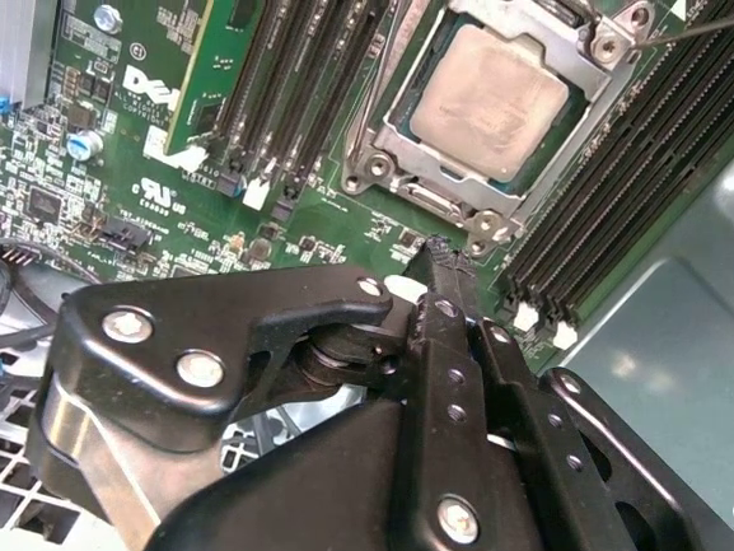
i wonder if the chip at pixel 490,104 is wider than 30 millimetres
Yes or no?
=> yes
